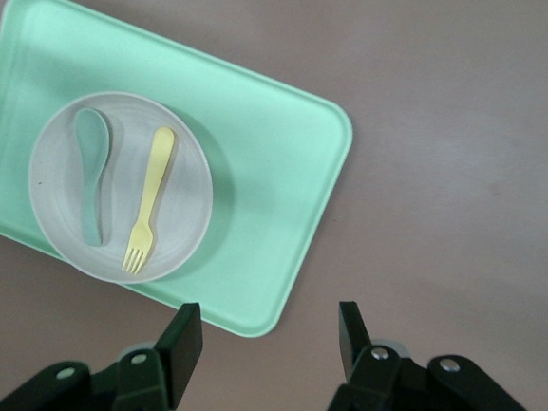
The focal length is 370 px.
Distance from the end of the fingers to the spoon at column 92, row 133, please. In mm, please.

About 310 millimetres

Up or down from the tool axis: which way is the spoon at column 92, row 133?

Up

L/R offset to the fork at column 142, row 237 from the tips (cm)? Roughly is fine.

15 centimetres left

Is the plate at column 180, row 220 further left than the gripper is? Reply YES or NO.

YES

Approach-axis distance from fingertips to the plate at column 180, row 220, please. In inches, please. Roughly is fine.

About 9 inches

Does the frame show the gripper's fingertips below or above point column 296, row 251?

Below

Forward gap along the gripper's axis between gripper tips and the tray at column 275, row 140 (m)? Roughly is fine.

About 0.22 metres

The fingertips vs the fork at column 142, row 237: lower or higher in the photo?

Lower

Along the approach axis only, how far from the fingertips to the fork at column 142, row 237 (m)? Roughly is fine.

About 0.24 metres

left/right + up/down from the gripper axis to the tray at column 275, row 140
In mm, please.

6 millimetres left / 79 millimetres up

